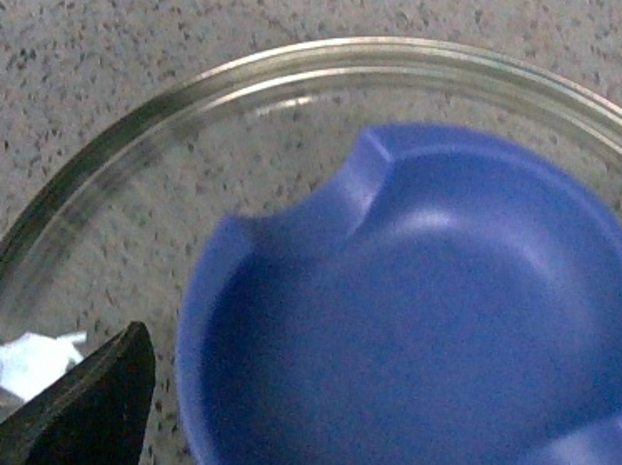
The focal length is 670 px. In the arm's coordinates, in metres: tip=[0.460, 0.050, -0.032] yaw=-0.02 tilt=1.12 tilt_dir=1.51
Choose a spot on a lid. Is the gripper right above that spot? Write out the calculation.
Lid: at (247, 135)
Going straight down, the gripper lands at: (409, 350)
Error right in the image ≈ -0.031 m
Error up in the image ≈ 0.059 m
Image right, in the arm's axes = (cos(yaw), sin(yaw)) = (cos(-0.02), sin(-0.02)) = (1.000, -0.020)
Image up, in the arm's axes = (-sin(yaw), cos(yaw)) = (0.020, 1.000)
Move = error right * image right + error up * image up = -0.031 * (1.000, -0.020) + 0.059 * (0.020, 1.000) = (-0.030, 0.060) m
Goal = tip + move = (0.460, 0.050) + (-0.030, 0.060) = (0.430, 0.110) m
Distance to move = sqrt((-0.030)^2 + 0.060^2) = 0.067 m
Lined up (within 0.02 m)? 0.067 >= 0.02, so no
